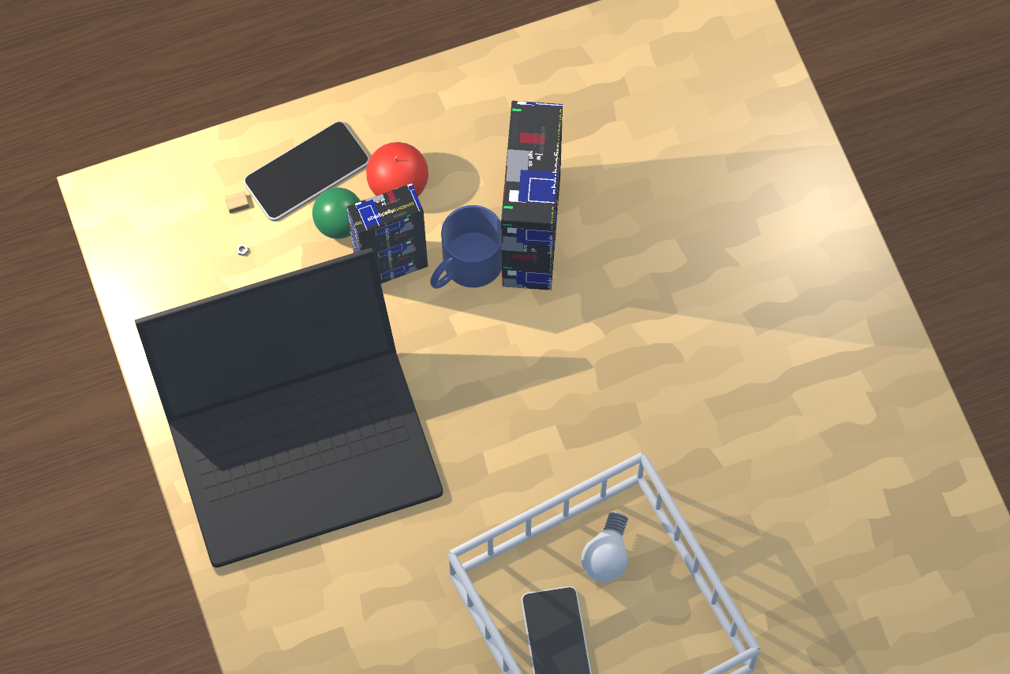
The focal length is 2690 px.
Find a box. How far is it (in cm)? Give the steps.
Location: (390, 231)
Opposite edges: (352, 249), (424, 223)
Apparent size = sqrt((424 - 352)^2 + (249 - 223)^2) = 77 px
Real size ≈ 9.5 cm
Distance from the camera = focal length * real size / apparent size = 2690 * 9.5 / 77 = 331.9 cm
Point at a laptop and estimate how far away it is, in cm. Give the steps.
Location: (289, 408)
Opposite edges: (253, 283), (329, 532)
Apparent size = sqrt((329 - 253)^2 + (532 - 283)^2) = 260 px
Real size ≈ 32.8 cm
Distance from the camera = focal length * real size / apparent size = 2690 * 32.8 / 260 = 339.4 cm
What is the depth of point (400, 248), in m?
3.405
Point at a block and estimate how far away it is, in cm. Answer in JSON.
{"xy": [237, 202], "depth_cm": 351.4}
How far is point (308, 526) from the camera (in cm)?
335.0
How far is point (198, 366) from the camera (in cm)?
334.8
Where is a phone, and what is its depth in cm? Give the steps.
Location: (306, 170)
Opposite edges: (255, 201), (356, 140)
Apparent size = sqrt((356 - 255)^2 + (201 - 140)^2) = 118 px
Real size ≈ 15.7 cm
Distance from the camera = focal length * real size / apparent size = 2690 * 15.7 / 118 = 357.9 cm
